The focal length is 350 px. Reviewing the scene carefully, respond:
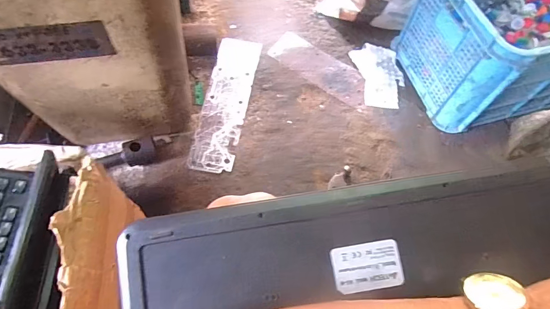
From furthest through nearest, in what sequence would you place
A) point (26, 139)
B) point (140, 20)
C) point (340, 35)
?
point (340, 35)
point (26, 139)
point (140, 20)

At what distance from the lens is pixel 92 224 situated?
0.414 m

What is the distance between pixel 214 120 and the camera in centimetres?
89.7

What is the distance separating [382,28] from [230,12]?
17.95 inches

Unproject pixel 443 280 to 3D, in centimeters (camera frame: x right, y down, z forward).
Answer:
(14.7, 11.0, 30.4)

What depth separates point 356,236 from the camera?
0.310 m

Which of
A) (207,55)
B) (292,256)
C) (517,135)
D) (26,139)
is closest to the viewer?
(292,256)

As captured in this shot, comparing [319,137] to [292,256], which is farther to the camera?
[319,137]

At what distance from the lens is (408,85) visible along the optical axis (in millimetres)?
991

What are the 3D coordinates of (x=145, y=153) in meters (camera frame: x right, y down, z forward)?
(-0.293, -0.003, 0.790)

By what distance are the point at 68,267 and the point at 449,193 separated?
0.395 m

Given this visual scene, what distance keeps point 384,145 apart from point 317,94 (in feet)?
0.742

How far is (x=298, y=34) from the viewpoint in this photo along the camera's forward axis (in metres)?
1.023

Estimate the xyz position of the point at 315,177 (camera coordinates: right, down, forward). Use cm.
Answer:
(9.8, 5.7, 85.6)

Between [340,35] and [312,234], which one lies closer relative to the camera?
[312,234]

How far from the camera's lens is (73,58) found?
55.0 cm

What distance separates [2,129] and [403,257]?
3.073 feet

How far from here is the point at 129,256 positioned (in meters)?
0.304

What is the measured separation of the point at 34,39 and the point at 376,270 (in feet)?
1.797

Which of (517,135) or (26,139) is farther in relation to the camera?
(26,139)

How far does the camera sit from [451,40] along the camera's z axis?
31.29 inches

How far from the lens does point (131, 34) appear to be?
530 mm

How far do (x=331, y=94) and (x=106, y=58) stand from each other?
0.591 metres
